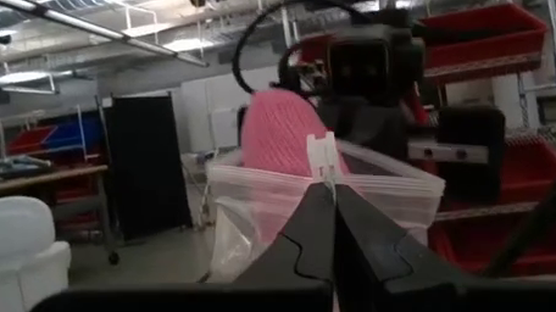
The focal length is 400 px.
Operator: how about pixel 382,239, is it farther than 0.13 metres from the camera
Return a boolean.
Robot: False
Operator: Please report the distance between the lens and pixel 179,226. Tell me briefly.
Robot: Pixel 179,226 lies at roughly 4.96 metres from the camera.
Operator: Is pixel 128,26 in excess of 10 metres from the lens? Return a boolean.
Robot: False
Operator: I'm wondering how far pixel 70,234 is from pixel 382,239. Tell me briefly.
Robot: distance from pixel 382,239 to pixel 70,234 is roughly 4.89 metres
Operator: Which is further into the scene, pixel 527,37 or pixel 167,260? Answer in a sentence.
Robot: Given pixel 527,37 and pixel 167,260, the farther one from the lens is pixel 167,260.
Operator: Between pixel 545,139 and pixel 128,26, how far is it? Answer in a sentence.
Robot: A string stretched from pixel 128,26 to pixel 545,139 would measure 4.65 metres.
Operator: how about pixel 545,139, is it farther than 1 metre from the camera
Return a boolean.
Robot: True
Operator: Between pixel 527,37 and pixel 179,226, how far is it? Tell me briefly.
Robot: The distance of pixel 179,226 from pixel 527,37 is about 4.25 metres.
